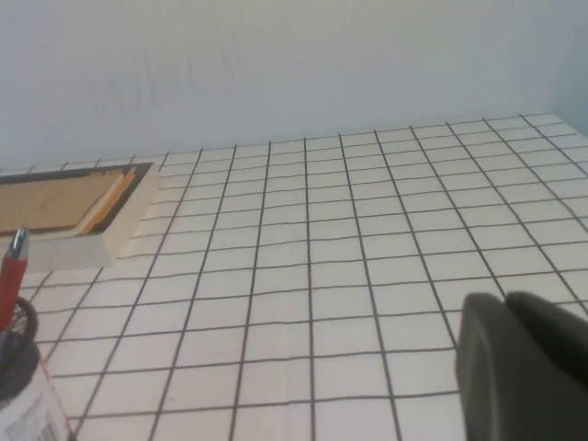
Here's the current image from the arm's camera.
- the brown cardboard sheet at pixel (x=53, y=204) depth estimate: 54.9 cm
